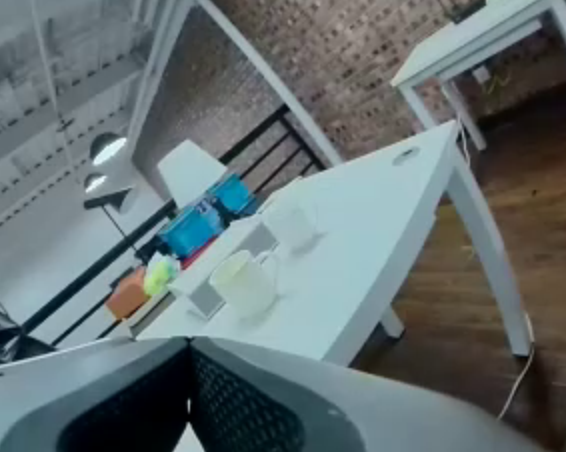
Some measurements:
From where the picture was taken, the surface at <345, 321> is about 1.3 feet away.
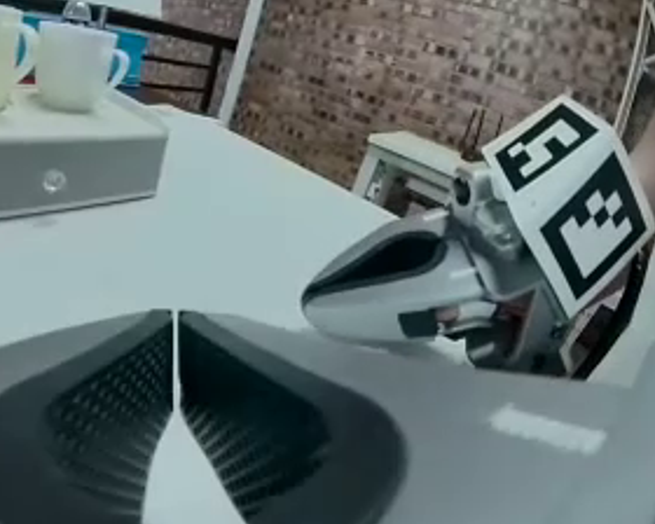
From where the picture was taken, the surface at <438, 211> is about 0.9 feet away.
